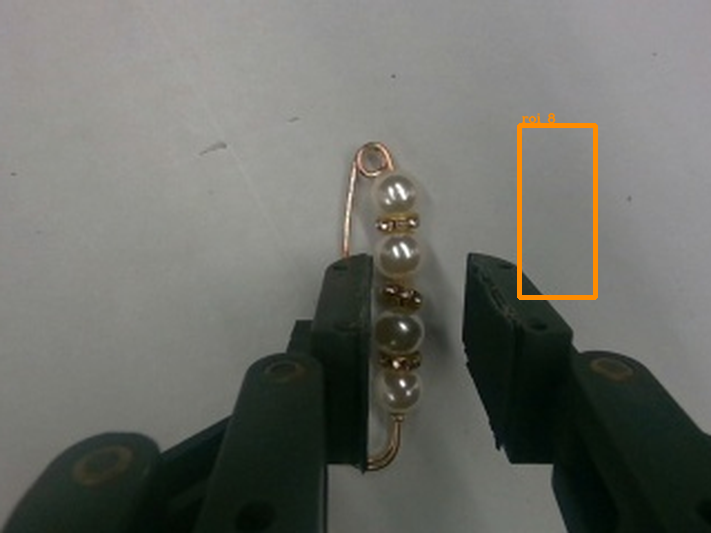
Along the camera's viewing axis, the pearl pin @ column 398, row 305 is 3.6 inches out.
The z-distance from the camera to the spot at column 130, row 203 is 4.3 inches.
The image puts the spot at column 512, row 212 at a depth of 4.5 inches.
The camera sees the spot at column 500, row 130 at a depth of 4.5 inches.
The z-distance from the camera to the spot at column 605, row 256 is 4.6 inches.
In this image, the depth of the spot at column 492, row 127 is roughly 4.4 inches.
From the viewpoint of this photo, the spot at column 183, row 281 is 4.4 inches away.
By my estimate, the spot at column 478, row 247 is 4.5 inches from the camera.
